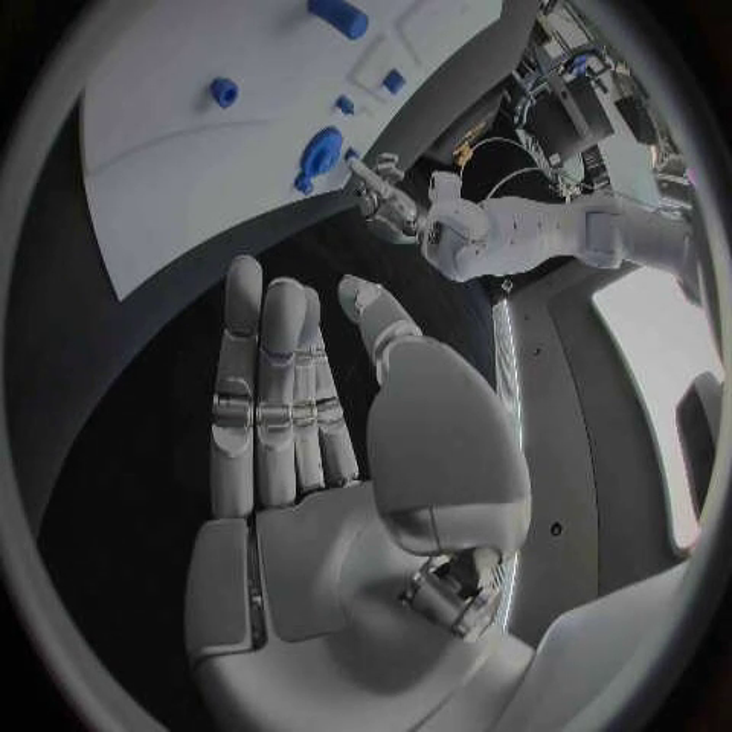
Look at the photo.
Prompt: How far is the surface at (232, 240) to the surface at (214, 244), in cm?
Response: Roughly 3.1 centimeters

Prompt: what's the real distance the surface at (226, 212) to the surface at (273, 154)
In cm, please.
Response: Roughly 6.6 centimeters

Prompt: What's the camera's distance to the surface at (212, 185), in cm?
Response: Roughly 12.1 centimeters

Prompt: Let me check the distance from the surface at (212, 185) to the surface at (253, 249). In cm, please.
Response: Roughly 16.9 centimeters

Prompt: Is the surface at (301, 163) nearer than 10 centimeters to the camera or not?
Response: No

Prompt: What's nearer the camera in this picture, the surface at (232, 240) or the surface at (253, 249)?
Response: The surface at (232, 240)

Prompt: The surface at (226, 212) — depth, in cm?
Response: Roughly 16.1 centimeters

